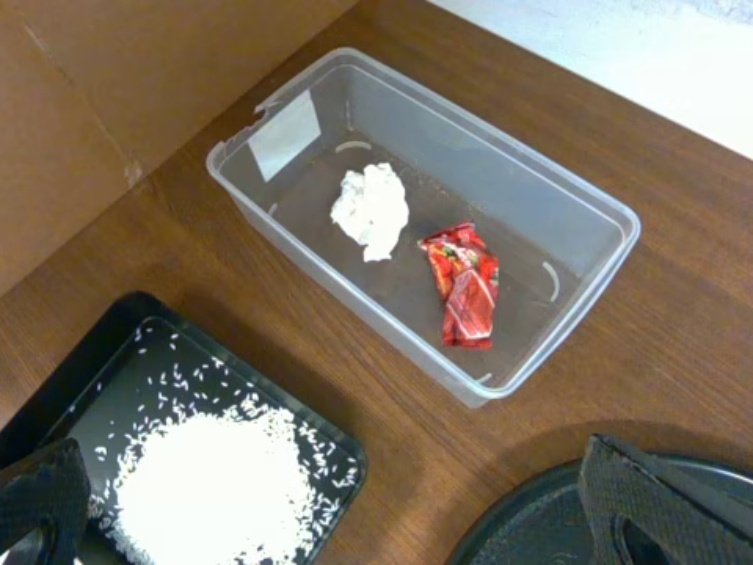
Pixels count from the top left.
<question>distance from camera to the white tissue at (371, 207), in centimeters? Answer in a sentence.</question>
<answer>The distance from the camera to the white tissue at (371, 207) is 48.3 centimeters.</answer>
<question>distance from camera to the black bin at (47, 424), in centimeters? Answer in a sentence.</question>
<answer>The distance from the camera to the black bin at (47, 424) is 43.7 centimeters.</answer>
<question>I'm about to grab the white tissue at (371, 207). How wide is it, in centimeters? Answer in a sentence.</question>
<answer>The white tissue at (371, 207) measures 7.0 centimeters across.</answer>
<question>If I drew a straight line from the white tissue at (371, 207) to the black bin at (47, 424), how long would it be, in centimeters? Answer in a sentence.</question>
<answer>From the white tissue at (371, 207) to the black bin at (47, 424) it is 34.5 centimeters.</answer>
